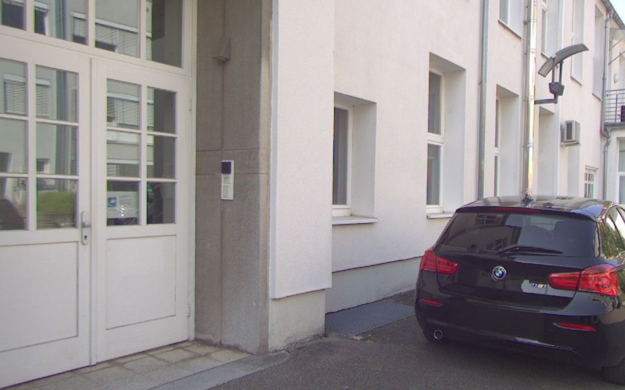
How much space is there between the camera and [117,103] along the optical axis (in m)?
8.51

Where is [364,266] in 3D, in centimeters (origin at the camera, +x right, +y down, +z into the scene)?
(68, 89, 662)

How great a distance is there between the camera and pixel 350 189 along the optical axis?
6.86m

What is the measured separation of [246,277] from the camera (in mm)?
4351

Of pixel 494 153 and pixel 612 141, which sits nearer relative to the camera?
pixel 494 153

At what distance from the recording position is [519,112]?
11.1m

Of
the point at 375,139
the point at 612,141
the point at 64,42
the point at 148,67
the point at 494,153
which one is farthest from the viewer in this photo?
the point at 612,141

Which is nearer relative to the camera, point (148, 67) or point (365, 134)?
point (148, 67)

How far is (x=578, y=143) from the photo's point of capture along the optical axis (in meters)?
15.6

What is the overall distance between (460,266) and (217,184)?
218cm

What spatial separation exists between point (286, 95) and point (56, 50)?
179 centimetres

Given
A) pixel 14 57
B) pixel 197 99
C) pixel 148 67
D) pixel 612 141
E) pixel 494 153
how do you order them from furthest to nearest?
1. pixel 612 141
2. pixel 494 153
3. pixel 197 99
4. pixel 148 67
5. pixel 14 57

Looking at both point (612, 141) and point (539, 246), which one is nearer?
point (539, 246)

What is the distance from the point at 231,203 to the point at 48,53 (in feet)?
5.71

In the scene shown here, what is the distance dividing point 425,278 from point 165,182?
252 cm

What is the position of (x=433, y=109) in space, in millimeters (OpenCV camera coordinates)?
(2158, -1465, 9107)

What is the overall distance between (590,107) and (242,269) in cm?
1614

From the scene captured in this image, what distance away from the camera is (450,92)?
8.91 metres

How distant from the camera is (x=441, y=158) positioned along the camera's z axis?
9.01 metres

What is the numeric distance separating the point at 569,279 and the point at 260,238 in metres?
2.44

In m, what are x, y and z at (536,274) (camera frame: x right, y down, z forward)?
(1.67, 0.57, 3.78)

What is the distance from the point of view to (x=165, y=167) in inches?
192

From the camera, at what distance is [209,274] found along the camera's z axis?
4.69 metres
